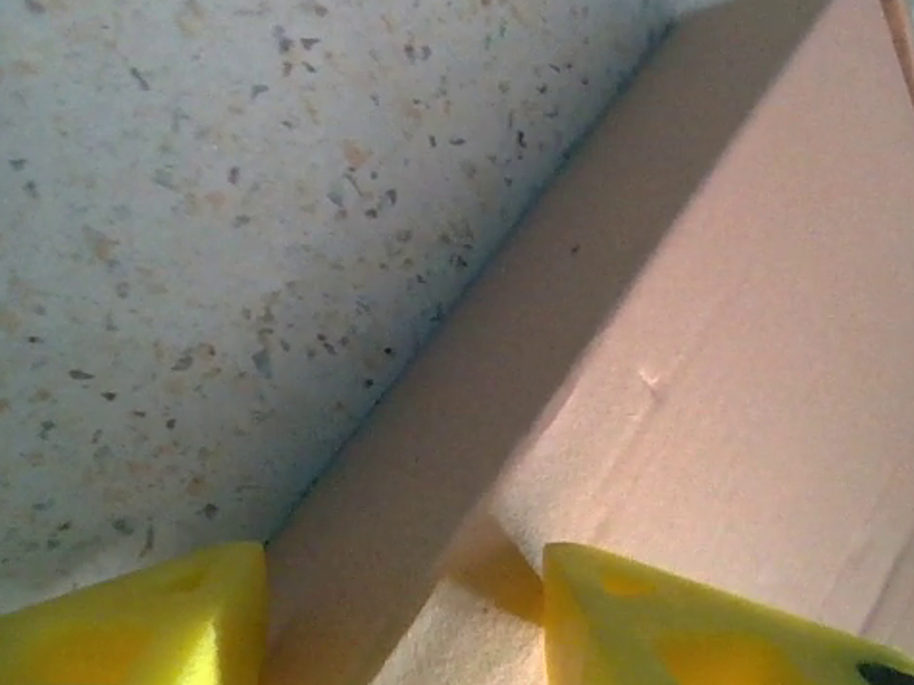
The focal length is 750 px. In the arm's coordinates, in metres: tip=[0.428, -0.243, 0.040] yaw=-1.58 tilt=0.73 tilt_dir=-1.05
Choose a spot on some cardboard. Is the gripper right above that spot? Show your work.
Cardboard: at (720, 372)
Where the gripper would land: (398, 580)
Gap right in the image ≈ 0.055 m
Gap up in the image ≈ 0.022 m
Image right, in the arm's axes = (cos(yaw), sin(yaw)) = (cos(-1.58), sin(-1.58)) = (-0.009, -1.000)
Image up, in the arm's axes = (-sin(yaw), cos(yaw)) = (1.000, -0.009)
Move = gap right * image right + gap up * image up = 0.055 * (-0.009, -1.000) + 0.022 * (1.000, -0.009) = (0.022, -0.055) m
New position = tip + move = (0.428, -0.243) + (0.022, -0.055) = (0.450, -0.298) m
Distance to move = sqrt(0.022^2 + (-0.055)^2) = 0.059 m
Lined up (within 0.02 m)? 0.059 >= 0.02, so no
